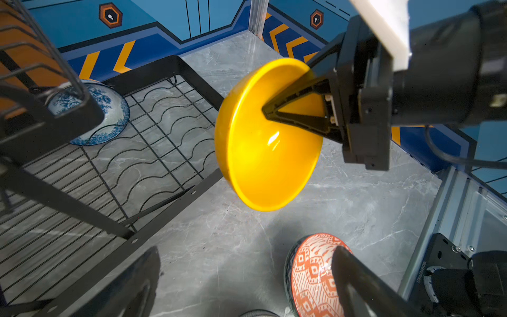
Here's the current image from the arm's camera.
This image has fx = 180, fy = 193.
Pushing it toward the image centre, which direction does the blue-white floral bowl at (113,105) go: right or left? Right
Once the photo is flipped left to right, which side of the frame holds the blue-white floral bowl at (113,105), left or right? Right
